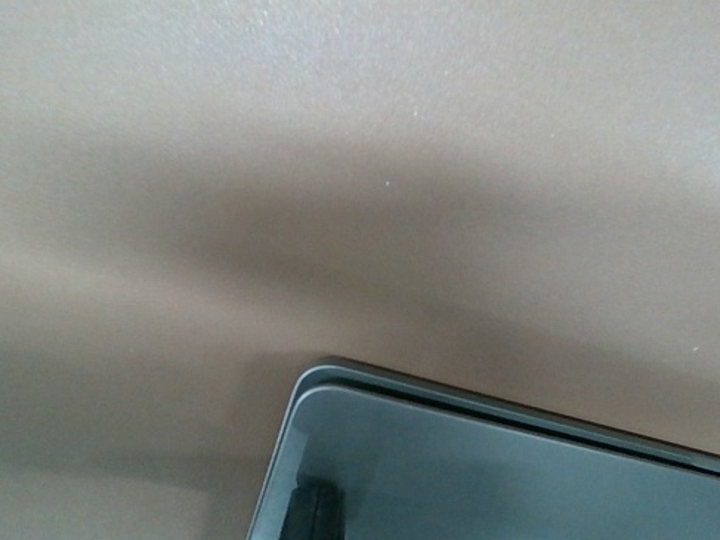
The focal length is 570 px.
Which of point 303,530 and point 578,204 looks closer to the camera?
point 303,530

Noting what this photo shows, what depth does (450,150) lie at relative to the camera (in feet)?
0.48

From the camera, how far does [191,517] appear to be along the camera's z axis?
17.3 centimetres

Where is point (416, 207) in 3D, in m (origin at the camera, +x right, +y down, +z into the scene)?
(0.015, -0.016, 0.151)

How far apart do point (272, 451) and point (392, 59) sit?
11.4 centimetres

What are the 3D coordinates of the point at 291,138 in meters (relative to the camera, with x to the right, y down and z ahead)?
(-0.017, -0.032, 0.144)

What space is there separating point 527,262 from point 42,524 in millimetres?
166

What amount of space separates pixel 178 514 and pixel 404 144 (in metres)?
0.13

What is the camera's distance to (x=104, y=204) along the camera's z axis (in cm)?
14.5

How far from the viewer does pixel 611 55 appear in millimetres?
144

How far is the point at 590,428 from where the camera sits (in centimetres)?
17.3

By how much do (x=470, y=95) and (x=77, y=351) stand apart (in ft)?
0.41

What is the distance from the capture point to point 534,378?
0.555ft

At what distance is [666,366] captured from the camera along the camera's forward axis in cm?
17.2

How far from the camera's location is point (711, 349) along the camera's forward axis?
17.1 cm

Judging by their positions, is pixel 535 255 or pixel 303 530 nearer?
pixel 303 530

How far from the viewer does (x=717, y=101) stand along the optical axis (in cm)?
15.0

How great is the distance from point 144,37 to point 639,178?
0.13 m

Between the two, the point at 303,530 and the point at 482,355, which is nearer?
the point at 303,530

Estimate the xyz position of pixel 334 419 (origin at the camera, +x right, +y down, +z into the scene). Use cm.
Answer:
(-0.7, 4.2, 16.0)

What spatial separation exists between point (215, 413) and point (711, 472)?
0.16m
